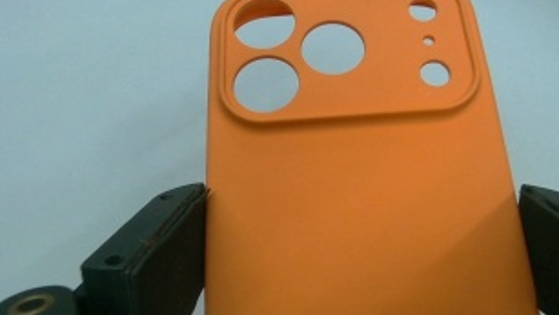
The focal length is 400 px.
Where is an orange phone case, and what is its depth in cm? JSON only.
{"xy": [370, 297], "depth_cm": 8.0}
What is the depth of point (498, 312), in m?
0.080
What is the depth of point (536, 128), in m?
0.205
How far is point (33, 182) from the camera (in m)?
0.184
